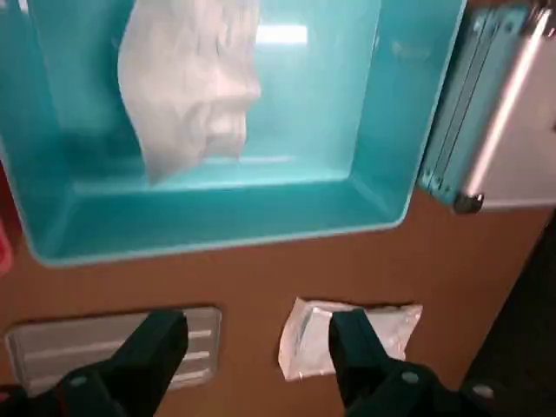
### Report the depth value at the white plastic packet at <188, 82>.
0.274 metres

